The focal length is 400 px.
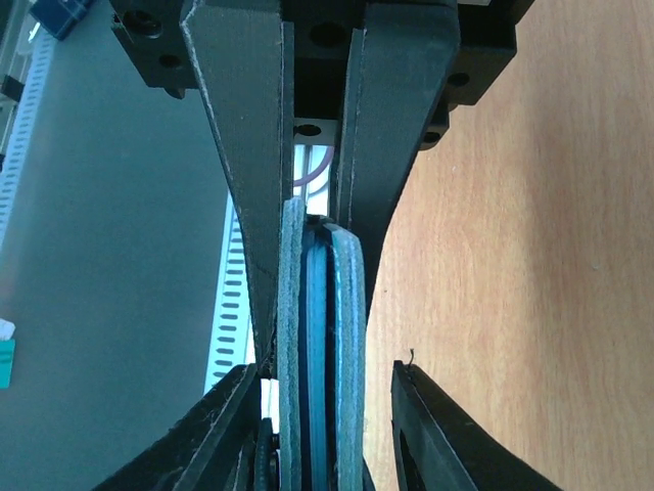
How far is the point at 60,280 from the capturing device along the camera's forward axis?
0.475 meters

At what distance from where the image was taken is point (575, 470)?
0.924ft

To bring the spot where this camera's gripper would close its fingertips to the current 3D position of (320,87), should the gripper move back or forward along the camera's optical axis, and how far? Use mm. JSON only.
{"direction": "forward", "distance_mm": 20}

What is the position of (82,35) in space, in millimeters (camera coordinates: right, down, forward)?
(-349, -299, 573)

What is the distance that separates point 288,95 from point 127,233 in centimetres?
44.0

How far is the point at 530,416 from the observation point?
298 mm

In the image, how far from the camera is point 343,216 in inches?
3.27

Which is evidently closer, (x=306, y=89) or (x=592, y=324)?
(x=306, y=89)

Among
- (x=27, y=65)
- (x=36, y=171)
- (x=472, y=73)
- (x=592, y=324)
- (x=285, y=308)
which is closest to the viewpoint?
(x=285, y=308)

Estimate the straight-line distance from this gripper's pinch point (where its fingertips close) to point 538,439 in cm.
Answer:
27.6

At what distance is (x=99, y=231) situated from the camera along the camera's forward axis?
47.4 centimetres

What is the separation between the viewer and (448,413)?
66 millimetres

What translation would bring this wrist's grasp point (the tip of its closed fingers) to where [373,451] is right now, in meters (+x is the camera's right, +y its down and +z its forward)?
(0.040, 0.137, 0.231)

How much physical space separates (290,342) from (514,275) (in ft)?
1.005

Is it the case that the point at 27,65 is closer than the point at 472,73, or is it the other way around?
the point at 472,73

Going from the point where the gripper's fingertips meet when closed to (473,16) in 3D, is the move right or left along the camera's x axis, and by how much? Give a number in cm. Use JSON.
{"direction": "right", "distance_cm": 3.6}

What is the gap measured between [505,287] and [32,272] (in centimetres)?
53.7

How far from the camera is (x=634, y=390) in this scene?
0.282m

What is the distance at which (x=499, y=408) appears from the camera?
0.305 m

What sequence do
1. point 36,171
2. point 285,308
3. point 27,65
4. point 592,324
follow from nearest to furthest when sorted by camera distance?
point 285,308, point 592,324, point 36,171, point 27,65

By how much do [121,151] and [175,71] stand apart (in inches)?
17.37

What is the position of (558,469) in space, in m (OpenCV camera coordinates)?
(0.168, 0.162, 0.285)

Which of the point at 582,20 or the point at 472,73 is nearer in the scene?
the point at 472,73

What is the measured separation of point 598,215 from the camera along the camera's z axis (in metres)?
0.316

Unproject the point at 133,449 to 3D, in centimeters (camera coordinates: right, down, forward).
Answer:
(-18.8, 20.4, 39.2)

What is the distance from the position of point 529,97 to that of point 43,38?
2.232 ft

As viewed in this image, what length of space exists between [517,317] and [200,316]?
11.44 inches
